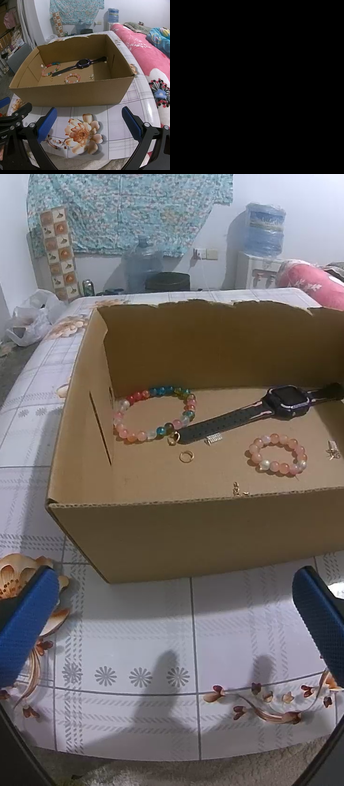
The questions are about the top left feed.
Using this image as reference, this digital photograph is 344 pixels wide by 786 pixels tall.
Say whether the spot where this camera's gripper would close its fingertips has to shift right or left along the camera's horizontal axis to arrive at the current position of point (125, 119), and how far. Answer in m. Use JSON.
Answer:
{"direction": "right", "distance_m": 0.040}

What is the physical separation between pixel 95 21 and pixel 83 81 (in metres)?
2.030

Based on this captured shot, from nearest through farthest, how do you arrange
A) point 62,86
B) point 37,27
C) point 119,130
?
1. point 62,86
2. point 119,130
3. point 37,27

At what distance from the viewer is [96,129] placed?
0.175 metres

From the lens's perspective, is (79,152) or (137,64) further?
(137,64)

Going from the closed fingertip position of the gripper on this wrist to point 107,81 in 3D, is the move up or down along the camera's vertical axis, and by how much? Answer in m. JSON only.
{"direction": "up", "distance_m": 0.043}

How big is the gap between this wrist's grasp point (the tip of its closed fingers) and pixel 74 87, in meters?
0.043

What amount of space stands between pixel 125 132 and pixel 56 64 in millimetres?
364

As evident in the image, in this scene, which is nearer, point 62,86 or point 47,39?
point 62,86

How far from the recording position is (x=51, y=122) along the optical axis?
0.274 ft

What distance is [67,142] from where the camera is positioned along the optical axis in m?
0.161

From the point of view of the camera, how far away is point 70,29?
1.730 meters

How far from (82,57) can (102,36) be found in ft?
0.400

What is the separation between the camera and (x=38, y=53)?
0.944 feet

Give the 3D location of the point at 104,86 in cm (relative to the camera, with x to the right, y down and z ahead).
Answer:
(3.4, 0.3, 13.5)

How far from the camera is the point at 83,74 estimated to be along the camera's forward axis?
28.6 cm

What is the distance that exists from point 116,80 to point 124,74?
0.150ft

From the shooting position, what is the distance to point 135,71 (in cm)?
24.3

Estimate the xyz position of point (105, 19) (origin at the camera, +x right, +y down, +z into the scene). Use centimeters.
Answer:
(46.0, -163.4, 145.5)

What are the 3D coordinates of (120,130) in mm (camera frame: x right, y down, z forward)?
(86, 112, 162)

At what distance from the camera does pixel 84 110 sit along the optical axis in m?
0.209

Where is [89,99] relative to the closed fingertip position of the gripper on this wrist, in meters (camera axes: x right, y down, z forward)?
(0.001, -0.007, 0.047)

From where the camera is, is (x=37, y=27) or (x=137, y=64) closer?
(x=137, y=64)

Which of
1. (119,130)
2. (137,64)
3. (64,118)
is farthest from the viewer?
(137,64)

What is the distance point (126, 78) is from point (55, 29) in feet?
7.438

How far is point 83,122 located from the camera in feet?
0.626

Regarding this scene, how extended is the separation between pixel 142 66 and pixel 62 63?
348 millimetres
